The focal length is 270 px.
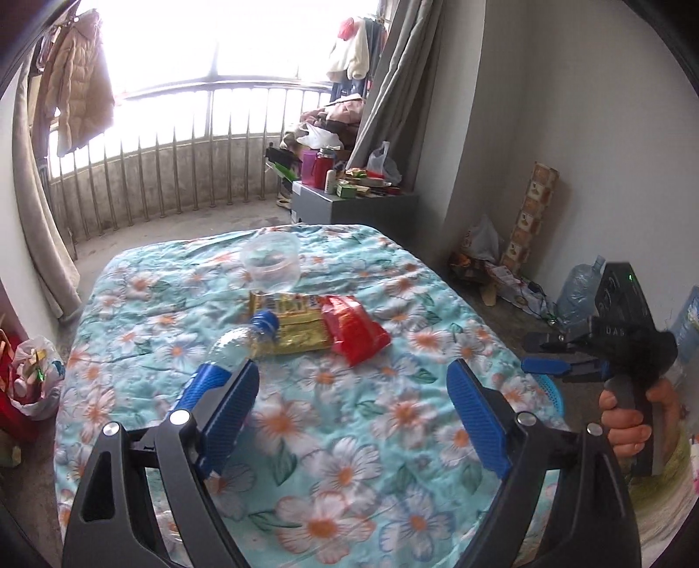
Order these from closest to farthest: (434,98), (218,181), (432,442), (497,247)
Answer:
(432,442), (434,98), (497,247), (218,181)

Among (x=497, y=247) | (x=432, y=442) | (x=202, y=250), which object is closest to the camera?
(x=432, y=442)

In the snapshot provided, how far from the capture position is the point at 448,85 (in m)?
1.035

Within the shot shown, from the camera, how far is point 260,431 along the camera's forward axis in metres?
0.206

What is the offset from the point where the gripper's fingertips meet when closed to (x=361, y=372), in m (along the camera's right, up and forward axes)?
(0.012, -0.049, 0.149)

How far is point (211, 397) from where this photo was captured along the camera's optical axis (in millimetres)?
85

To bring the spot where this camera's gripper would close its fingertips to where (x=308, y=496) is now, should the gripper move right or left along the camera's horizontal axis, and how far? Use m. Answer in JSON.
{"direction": "left", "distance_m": 0.032}

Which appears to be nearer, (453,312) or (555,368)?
(555,368)

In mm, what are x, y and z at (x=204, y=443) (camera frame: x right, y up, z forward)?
(-45, -46, 65)

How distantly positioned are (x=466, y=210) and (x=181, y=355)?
1550 millimetres

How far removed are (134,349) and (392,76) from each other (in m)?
1.485

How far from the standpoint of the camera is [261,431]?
206mm

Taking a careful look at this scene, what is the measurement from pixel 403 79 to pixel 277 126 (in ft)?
3.990

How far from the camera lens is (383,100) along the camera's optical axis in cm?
110.4

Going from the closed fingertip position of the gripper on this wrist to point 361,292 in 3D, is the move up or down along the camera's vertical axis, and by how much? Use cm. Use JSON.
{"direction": "up", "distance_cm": 3.8}

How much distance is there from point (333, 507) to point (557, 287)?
180.0cm

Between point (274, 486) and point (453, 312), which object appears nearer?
point (274, 486)

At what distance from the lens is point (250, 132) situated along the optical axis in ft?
5.810

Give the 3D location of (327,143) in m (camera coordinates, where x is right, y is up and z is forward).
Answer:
(-0.129, 0.882, 1.393)

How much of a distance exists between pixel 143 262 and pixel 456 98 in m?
1.472

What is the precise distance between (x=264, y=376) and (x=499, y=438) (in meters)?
0.236

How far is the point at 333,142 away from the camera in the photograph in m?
1.416

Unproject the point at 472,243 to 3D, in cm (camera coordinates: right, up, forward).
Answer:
(73.1, 30.1, 146.5)

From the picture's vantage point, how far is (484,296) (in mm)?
1323

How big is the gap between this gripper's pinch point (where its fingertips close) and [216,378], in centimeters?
11.5

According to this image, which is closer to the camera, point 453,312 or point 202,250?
point 453,312

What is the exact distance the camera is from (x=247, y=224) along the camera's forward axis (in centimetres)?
171.5
